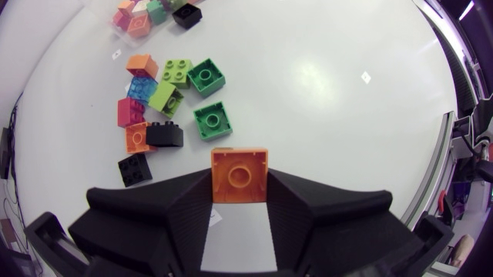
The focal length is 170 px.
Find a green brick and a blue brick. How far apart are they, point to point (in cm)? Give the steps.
Green brick: at (211, 118), depth: about 17.7 cm
Blue brick: at (144, 84), depth: about 18.4 cm
Offset in the image plane: about 9.5 cm
Depth offset = 18.4 - 17.7 = 0.7 cm
Total distance = sqrt(offset in the image plane^2 + depth offset^2) = sqrt(9.5^2 + 0.7^2) = 9.5 cm
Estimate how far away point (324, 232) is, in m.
0.036
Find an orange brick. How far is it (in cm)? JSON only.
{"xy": [239, 166], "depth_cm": 9.5}
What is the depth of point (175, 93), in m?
0.186
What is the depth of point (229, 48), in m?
0.213
